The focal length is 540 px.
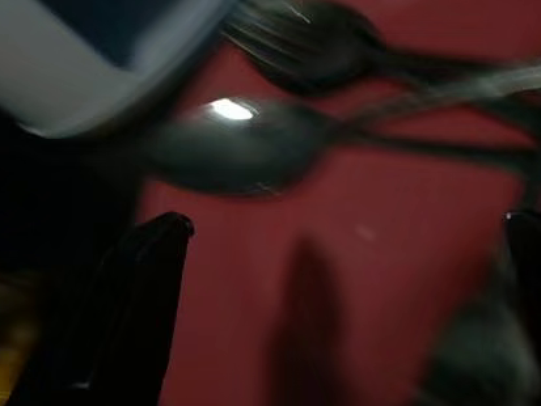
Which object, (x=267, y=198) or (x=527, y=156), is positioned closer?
(x=527, y=156)

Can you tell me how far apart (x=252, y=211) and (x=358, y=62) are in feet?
0.209

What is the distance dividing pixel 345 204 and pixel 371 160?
0.053ft

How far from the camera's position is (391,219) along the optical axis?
14.6 cm

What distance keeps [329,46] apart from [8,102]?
225 mm

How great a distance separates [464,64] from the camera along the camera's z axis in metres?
0.152

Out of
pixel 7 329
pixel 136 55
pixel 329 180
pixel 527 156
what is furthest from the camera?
pixel 136 55

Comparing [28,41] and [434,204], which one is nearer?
[434,204]

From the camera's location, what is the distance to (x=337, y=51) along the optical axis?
185 millimetres

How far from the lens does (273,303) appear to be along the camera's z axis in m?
0.156

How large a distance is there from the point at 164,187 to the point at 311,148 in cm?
5.5

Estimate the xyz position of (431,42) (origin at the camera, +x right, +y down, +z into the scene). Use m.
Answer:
(0.054, -0.054, 0.171)

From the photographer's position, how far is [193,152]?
18.3cm

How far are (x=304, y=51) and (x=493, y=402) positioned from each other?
13.4cm

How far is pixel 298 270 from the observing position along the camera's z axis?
15.7cm

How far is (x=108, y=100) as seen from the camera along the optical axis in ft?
1.029

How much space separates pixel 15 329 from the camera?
0.246 meters

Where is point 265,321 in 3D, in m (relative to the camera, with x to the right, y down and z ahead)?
(-0.001, 0.033, 0.153)

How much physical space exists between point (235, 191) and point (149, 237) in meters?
0.086

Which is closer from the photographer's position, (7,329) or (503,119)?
(503,119)

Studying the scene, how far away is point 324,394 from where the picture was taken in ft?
0.430

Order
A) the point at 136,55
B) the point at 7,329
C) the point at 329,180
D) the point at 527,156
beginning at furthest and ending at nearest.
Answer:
the point at 136,55 → the point at 7,329 → the point at 329,180 → the point at 527,156

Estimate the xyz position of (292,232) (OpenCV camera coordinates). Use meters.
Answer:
(0.007, 0.009, 0.165)
